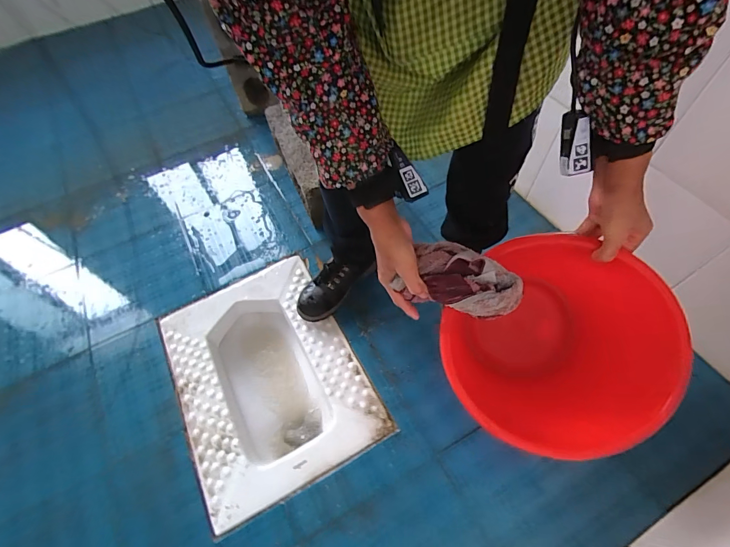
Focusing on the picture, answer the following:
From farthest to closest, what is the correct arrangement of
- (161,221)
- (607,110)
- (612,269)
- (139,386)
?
(161,221) → (139,386) → (612,269) → (607,110)

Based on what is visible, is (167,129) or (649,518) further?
(167,129)

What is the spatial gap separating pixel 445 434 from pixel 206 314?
2.034 feet

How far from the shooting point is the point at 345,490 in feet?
2.24

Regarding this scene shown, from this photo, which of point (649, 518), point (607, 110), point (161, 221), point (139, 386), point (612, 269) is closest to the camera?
point (607, 110)

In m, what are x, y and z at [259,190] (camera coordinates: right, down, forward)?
(-0.320, -0.251, 1.100)

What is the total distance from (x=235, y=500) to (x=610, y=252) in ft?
2.47

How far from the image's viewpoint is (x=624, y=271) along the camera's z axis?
496 millimetres

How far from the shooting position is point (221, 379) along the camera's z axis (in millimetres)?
816

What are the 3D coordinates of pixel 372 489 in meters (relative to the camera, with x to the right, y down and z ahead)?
(0.014, 0.406, 0.679)

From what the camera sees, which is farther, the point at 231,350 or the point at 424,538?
the point at 231,350

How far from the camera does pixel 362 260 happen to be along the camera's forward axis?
0.88 m

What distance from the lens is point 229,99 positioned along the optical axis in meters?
1.36

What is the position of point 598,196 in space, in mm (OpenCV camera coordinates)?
(294, -97, 464)

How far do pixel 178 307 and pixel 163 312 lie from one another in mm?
38

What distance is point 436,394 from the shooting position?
0.77m

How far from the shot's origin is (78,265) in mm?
983

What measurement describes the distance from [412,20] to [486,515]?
78.4 centimetres

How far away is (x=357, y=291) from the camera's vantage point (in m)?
0.87

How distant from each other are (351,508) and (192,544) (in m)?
0.29

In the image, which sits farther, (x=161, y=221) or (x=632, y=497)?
(x=161, y=221)

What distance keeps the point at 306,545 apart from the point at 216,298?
56.9 cm

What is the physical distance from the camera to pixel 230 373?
869 mm
